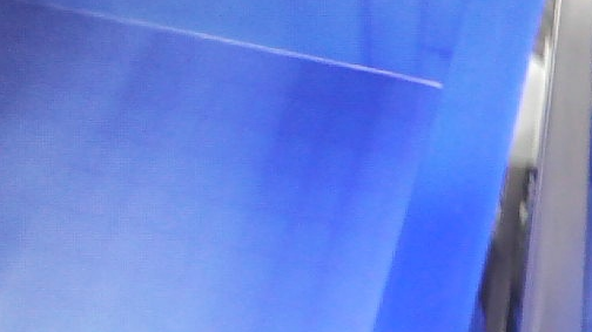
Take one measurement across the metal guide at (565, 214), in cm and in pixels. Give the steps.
Physical size ≈ 3.7 cm
Edges: (530, 213), (587, 215)
Size in pixels = √((587 − 530)² + (215 − 213)²) = 57 px
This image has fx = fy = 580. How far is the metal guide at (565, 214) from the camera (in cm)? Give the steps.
Distance from the camera = focal length × physical size ÷ size in pixels = 580 × 3.7 ÷ 57 = 37.6 cm
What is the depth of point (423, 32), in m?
0.31
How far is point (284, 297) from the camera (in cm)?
26.4
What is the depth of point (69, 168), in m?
0.29
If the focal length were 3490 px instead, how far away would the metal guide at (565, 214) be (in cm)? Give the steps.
Distance from the camera = focal length × physical size ÷ size in pixels = 3490 × 3.7 ÷ 57 = 226.5 cm
